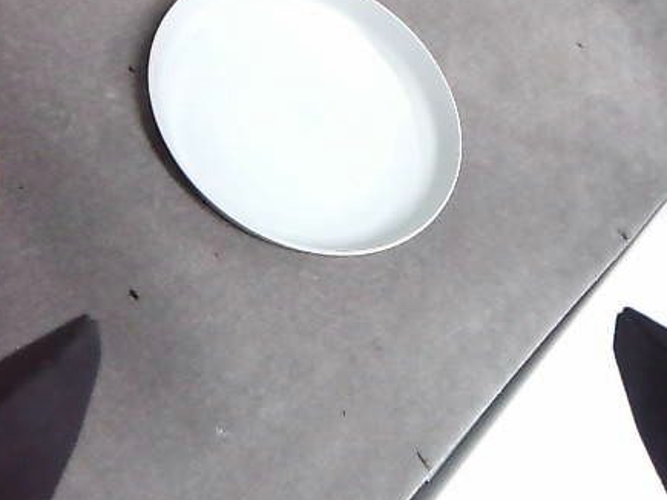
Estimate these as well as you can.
Which way should I jog the tool to line it up with the plate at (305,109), left or right?
left
How deep is the plate relative to the fingertips, in the gripper's pointing direction in inches? No need to be exact.
11
